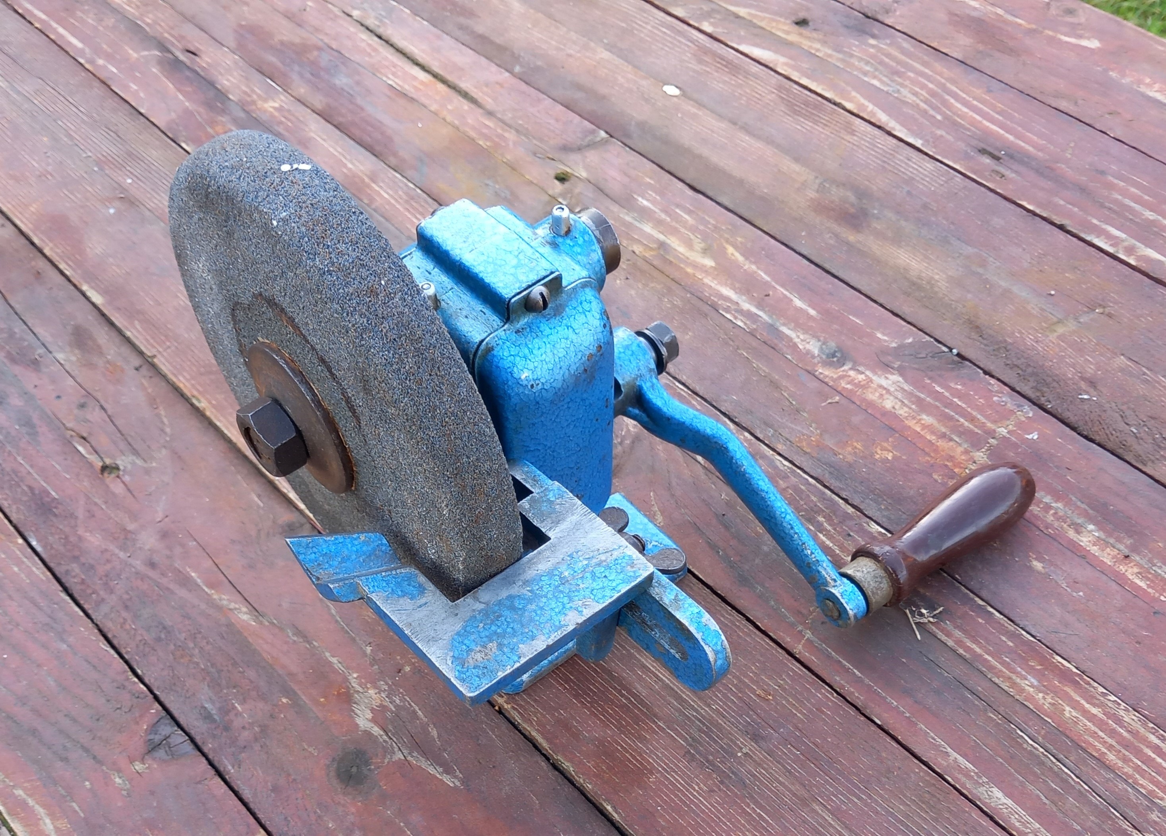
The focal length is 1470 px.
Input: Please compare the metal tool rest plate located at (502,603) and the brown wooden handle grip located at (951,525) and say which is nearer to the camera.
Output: The metal tool rest plate is the nearer one.
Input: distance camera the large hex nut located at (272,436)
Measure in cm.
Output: The large hex nut located at (272,436) sits about 43 centimeters away.
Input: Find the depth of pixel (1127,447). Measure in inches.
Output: Around 23 inches.
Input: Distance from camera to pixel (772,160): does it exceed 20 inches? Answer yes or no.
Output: Yes
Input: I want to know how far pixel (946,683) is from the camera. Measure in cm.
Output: The camera is 53 centimeters from pixel (946,683).
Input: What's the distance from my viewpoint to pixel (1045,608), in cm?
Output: Pixel (1045,608) sits about 55 centimeters away.
